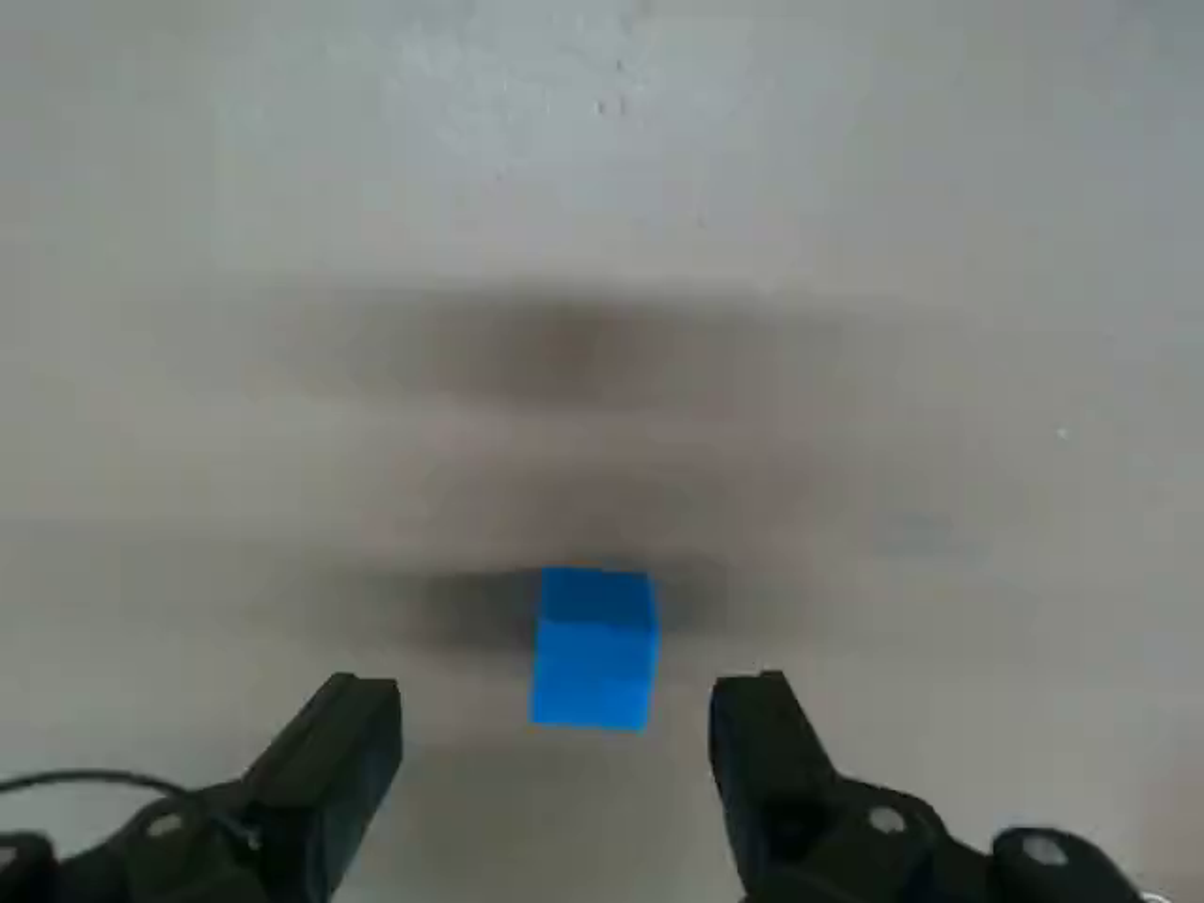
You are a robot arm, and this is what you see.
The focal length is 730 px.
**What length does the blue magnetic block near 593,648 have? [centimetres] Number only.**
5.0

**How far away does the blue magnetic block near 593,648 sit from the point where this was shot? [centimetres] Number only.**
20.8

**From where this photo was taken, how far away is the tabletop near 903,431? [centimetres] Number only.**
23.1

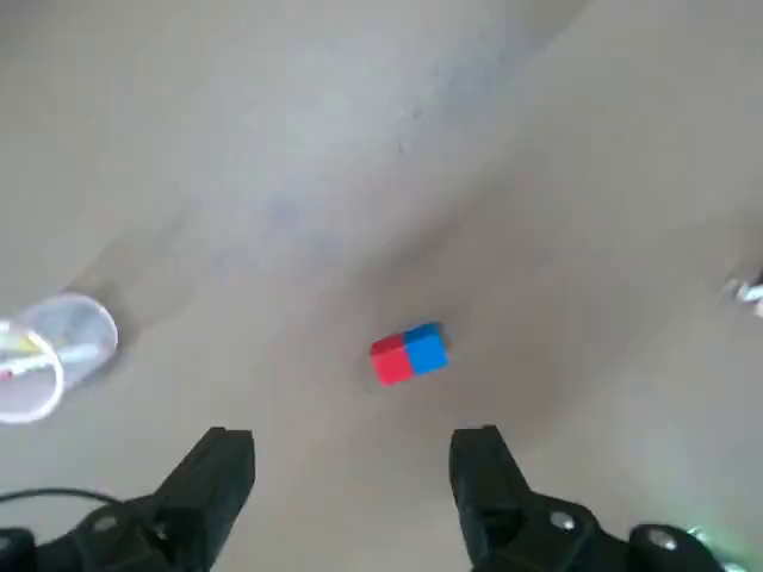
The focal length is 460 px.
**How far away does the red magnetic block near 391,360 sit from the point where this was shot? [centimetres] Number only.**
45.4

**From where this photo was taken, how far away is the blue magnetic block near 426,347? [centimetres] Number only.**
45.1

